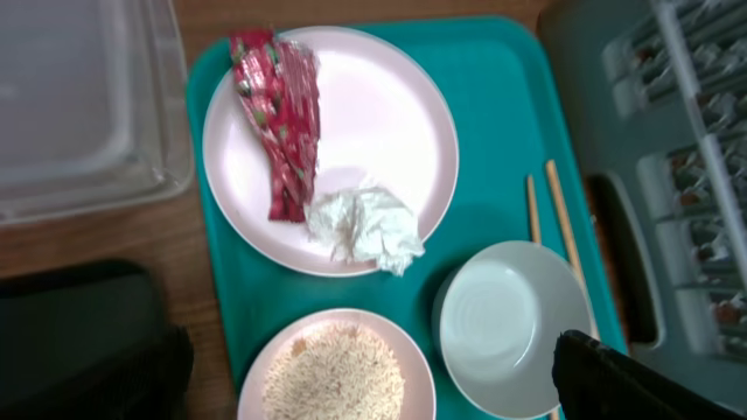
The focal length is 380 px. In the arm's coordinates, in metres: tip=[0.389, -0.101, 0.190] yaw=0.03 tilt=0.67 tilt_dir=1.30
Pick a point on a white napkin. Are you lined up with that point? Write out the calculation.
White napkin: at (362, 222)
Going straight down, the gripper lands at: (313, 301)
Gap right in the picture ≈ 0.028 m
Gap up in the picture ≈ 0.054 m
Picture right, in the arm's axes = (cos(yaw), sin(yaw)) = (cos(0.03), sin(0.03)) = (1.000, 0.030)
Picture up, in the arm's axes = (-sin(yaw), cos(yaw)) = (-0.030, 1.000)
Move = gap right × picture right + gap up × picture up = 0.028 × (1.000, 0.030) + 0.054 × (-0.030, 1.000) = (0.026, 0.055) m
Goal = tip + move = (0.389, -0.101) + (0.026, 0.055) = (0.415, -0.046) m
Distance to move = √(0.026² + 0.055²) = 0.061 m
Lined up (within 0.02 m)? 0.061 ≥ 0.02, so no
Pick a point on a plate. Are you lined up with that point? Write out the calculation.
Plate: at (388, 144)
Going straight down, the gripper lands at: (313, 301)
Gap right in the picture ≈ 0.054 m
Gap up in the picture ≈ 0.122 m
Picture right, in the arm's axes = (cos(yaw), sin(yaw)) = (cos(0.03), sin(0.03)) = (1.000, 0.030)
Picture up, in the arm's axes = (-sin(yaw), cos(yaw)) = (-0.030, 1.000)
Move = gap right × picture right + gap up × picture up = 0.054 × (1.000, 0.030) + 0.122 × (-0.030, 1.000) = (0.050, 0.124) m
Goal = tip + move = (0.389, -0.101) + (0.050, 0.124) = (0.439, 0.023) m
Distance to move = √(0.050² + 0.124²) = 0.134 m
Lined up (within 0.02 m)? 0.134 ≥ 0.02, so no
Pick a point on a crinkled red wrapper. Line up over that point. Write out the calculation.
Crinkled red wrapper: at (273, 62)
Going straight down, the gripper lands at: (313, 301)
Gap right in the picture ≈ -0.036 m
Gap up in the picture ≈ 0.161 m
Picture right, in the arm's axes = (cos(yaw), sin(yaw)) = (cos(0.03), sin(0.03)) = (1.000, 0.030)
Picture up, in the arm's axes = (-sin(yaw), cos(yaw)) = (-0.030, 1.000)
Move = gap right × picture right + gap up × picture up = -0.036 × (1.000, 0.030) + 0.161 × (-0.030, 1.000) = (-0.041, 0.160) m
Goal = tip + move = (0.389, -0.101) + (-0.041, 0.160) = (0.348, 0.059) m
Distance to move = √((-0.041)² + 0.160²) = 0.165 m
Lined up before moving (within 0.02 m)? 0.165 ≥ 0.02, so no
